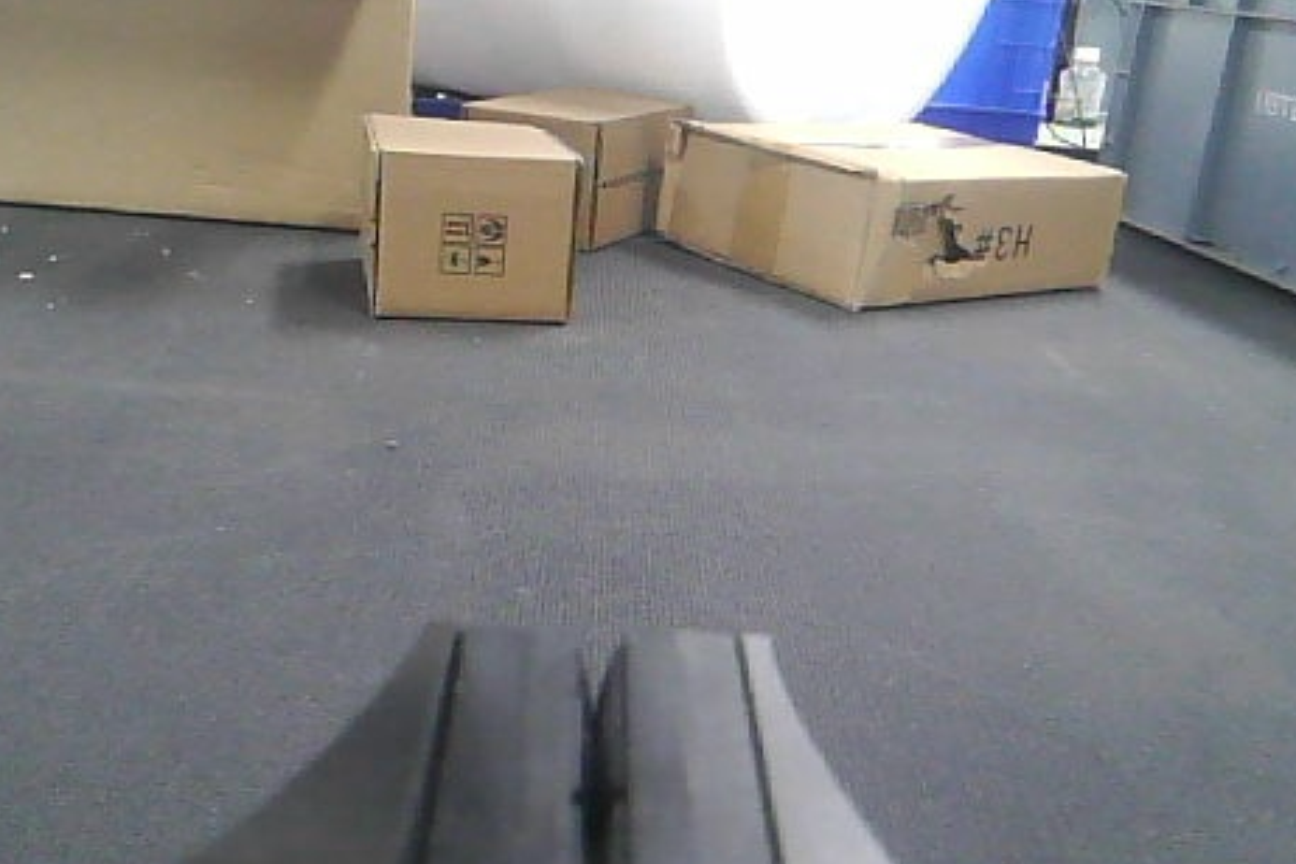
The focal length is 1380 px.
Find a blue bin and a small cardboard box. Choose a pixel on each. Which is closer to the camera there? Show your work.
Blue bin: at (994, 96), depth ≈ 156.0 cm
Small cardboard box: at (862, 217), depth ≈ 87.9 cm
Depths: 87.9 < 156.0
Closer: small cardboard box
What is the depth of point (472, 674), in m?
0.11
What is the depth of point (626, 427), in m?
0.65
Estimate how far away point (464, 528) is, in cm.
52.4
